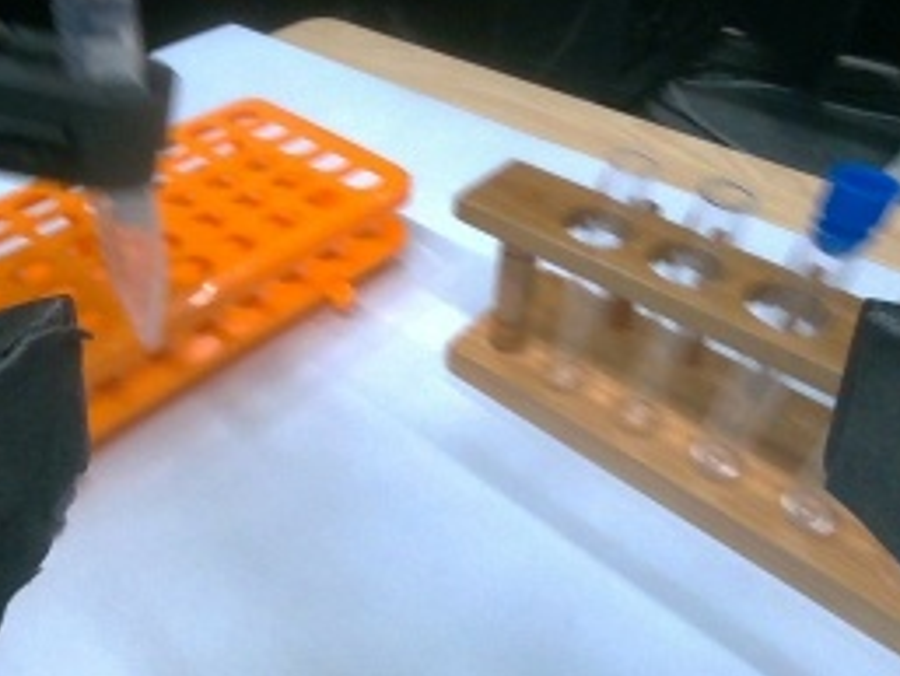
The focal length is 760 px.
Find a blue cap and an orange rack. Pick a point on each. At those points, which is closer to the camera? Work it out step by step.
Blue cap: pixel (859, 194), depth ≈ 18.4 cm
Orange rack: pixel (281, 197), depth ≈ 32.9 cm
Compare the depths: 18.4 < 32.9
Closer to the camera: blue cap
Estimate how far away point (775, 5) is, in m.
1.734
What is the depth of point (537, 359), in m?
0.297
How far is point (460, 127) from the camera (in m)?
0.473
